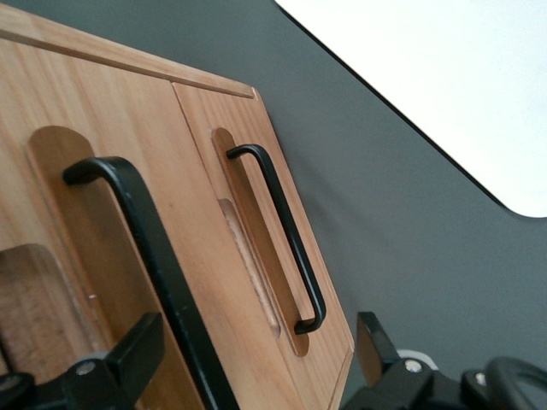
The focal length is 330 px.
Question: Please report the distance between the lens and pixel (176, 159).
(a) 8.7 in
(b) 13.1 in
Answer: a

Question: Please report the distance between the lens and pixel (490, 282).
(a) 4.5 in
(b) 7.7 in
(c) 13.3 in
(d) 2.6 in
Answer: c

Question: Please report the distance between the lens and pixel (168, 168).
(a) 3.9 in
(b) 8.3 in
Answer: b

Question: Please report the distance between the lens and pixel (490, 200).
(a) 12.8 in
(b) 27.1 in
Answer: a

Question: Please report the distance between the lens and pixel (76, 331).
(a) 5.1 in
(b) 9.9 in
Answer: a

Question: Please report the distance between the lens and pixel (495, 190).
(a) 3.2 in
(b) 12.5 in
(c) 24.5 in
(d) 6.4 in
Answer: b

